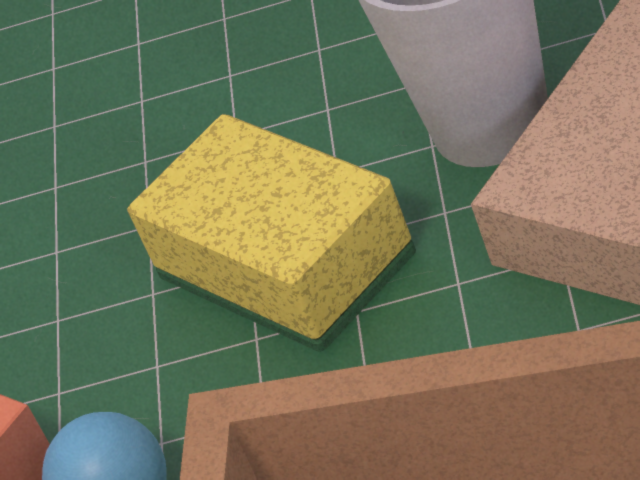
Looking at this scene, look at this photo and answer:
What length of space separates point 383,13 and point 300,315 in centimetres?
11.2

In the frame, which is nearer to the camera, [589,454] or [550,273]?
[589,454]

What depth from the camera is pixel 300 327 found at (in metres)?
0.88

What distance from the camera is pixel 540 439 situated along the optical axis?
0.64 meters

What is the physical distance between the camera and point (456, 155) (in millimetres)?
934

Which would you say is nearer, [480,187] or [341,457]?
[341,457]

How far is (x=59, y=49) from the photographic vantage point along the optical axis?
1.06 metres

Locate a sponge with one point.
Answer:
(273,230)

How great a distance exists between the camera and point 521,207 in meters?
0.86

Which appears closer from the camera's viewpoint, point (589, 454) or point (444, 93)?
point (589, 454)

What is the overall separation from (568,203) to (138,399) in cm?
17.4

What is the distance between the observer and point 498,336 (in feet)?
2.85

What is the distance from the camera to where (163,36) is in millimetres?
1049

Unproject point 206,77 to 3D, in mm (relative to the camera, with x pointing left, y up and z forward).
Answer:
(47, 67, 1020)

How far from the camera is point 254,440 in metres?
0.64

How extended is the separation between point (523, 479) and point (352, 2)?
413 mm

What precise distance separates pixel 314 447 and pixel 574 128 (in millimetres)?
273

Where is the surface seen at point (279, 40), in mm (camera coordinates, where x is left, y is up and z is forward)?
(17, 83, 1024)
